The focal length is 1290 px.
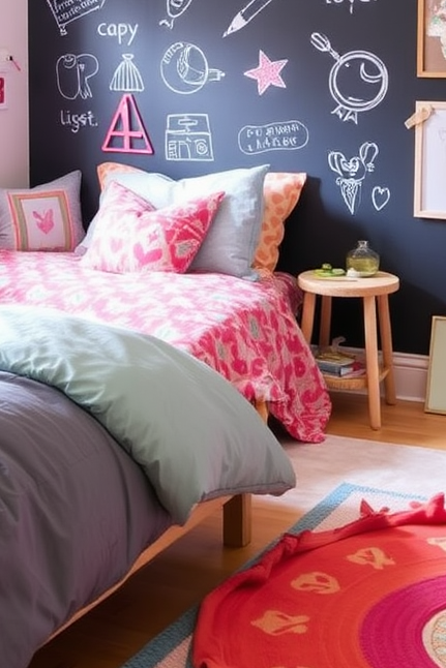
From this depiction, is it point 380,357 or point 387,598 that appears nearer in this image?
point 387,598

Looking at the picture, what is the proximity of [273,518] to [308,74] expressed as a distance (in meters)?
1.79

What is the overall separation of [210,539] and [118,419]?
2.87ft

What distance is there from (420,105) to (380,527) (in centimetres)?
168

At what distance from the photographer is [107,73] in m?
4.95

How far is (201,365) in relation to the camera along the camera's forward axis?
10.1ft

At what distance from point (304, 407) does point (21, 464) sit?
2.01m

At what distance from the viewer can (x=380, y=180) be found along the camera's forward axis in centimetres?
458

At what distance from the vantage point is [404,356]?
184 inches

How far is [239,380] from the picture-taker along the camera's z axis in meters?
3.91

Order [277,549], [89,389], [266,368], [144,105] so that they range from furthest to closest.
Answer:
[144,105], [266,368], [277,549], [89,389]

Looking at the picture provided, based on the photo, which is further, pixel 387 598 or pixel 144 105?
pixel 144 105

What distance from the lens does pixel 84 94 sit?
501 cm

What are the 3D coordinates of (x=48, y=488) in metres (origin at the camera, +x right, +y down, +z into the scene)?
(-0.32, 0.28, 2.39)

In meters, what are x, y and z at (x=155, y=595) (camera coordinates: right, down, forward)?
(-0.16, 0.60, 3.08)

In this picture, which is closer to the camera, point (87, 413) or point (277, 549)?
point (87, 413)

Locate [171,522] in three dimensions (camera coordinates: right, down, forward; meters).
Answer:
(-0.11, 0.39, 2.78)

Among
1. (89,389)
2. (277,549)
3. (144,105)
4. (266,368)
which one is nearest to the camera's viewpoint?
(89,389)

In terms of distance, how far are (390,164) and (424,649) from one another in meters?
2.17

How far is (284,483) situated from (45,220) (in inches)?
78.8

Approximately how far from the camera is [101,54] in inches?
195

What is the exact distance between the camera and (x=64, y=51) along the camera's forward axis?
16.5 feet

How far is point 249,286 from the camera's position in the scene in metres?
4.27
